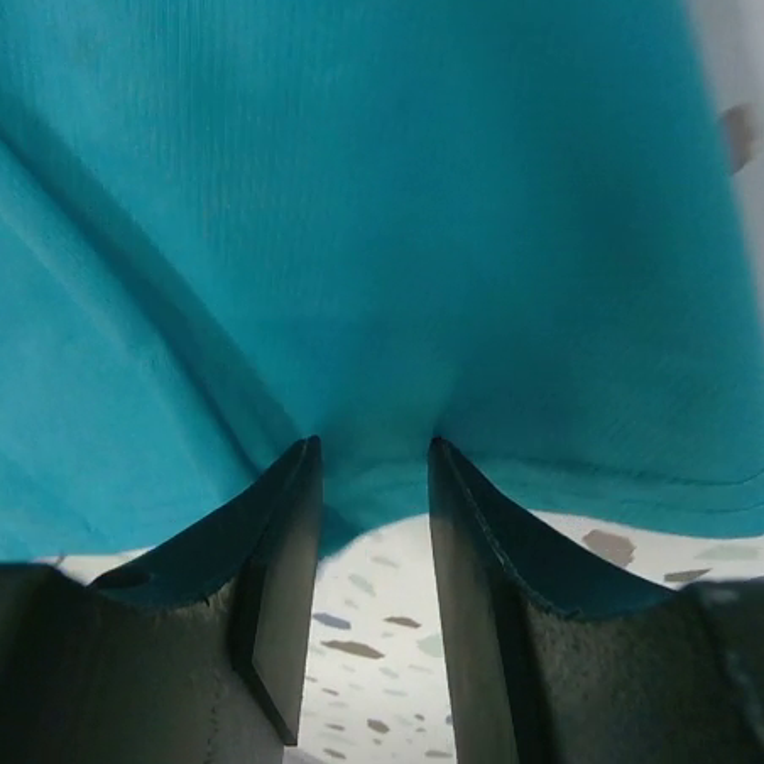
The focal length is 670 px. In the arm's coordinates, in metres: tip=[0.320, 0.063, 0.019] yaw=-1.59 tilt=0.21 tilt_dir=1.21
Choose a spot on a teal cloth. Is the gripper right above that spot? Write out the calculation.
Teal cloth: at (332, 174)
Where the gripper would land: (376, 433)
Offset right in the image ≈ -0.008 m
Offset up in the image ≈ 0.063 m
Image right, in the arm's axes = (cos(yaw), sin(yaw)) = (cos(-1.59), sin(-1.59)) = (-0.019, -1.000)
Image up, in the arm's axes = (-sin(yaw), cos(yaw)) = (1.000, -0.019)
Move = offset right × image right + offset up × image up = -0.008 × (-0.019, -1.000) + 0.063 × (1.000, -0.019) = (0.063, 0.007) m
New position = tip + move = (0.320, 0.063) + (0.063, 0.007) = (0.383, 0.070) m
Length of the move = √(0.063² + 0.007²) = 0.063 m
Lined up (within 0.02 m)? 0.063 ≥ 0.02, so no
